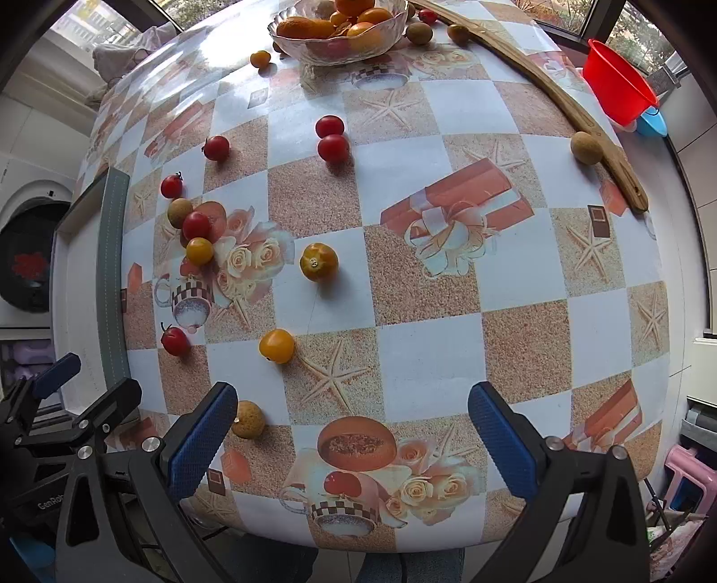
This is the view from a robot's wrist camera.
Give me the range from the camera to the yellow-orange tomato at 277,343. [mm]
Approximately 164 millimetres.
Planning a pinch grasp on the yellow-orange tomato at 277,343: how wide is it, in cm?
Approximately 2 centimetres.
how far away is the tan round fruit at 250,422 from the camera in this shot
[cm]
Approximately 16 centimetres.
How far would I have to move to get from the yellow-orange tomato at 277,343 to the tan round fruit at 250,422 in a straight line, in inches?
Approximately 2 inches.
